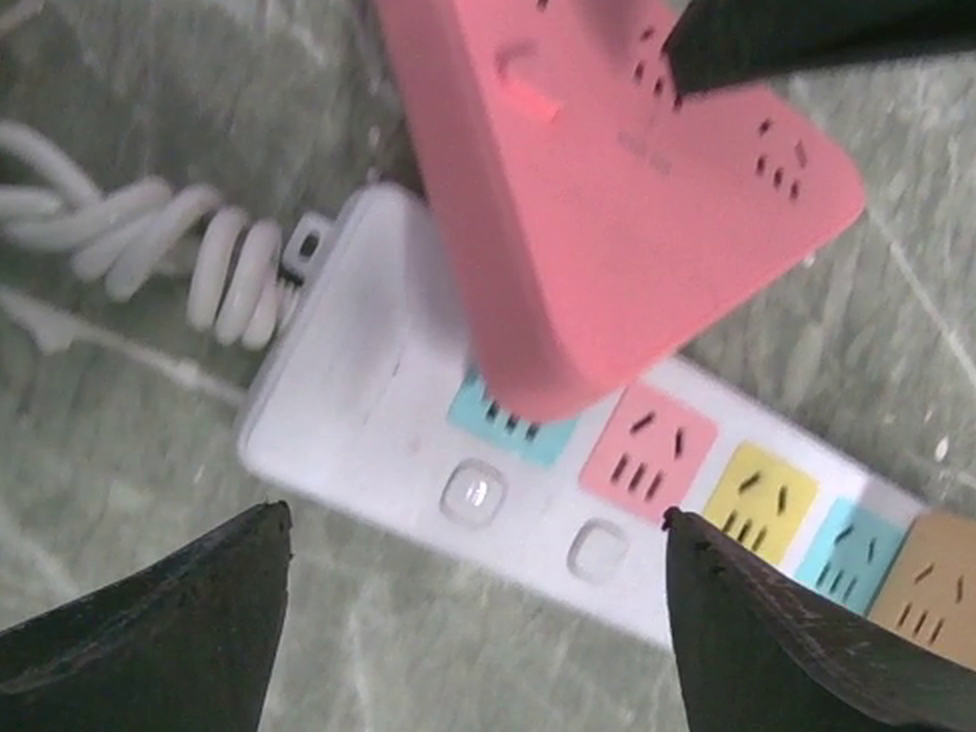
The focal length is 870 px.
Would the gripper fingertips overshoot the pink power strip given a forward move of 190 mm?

yes

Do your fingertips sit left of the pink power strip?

yes

